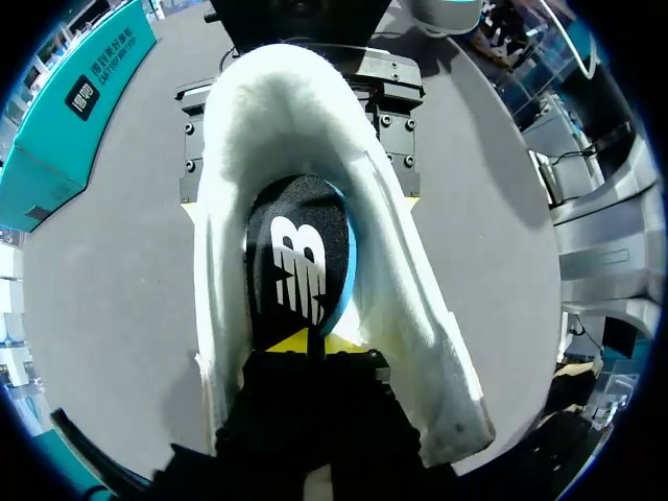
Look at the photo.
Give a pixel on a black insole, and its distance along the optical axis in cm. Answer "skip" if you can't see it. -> column 297, row 271, 10.4cm
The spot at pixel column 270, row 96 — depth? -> About 4.5cm
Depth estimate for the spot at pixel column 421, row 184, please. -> About 16.9cm
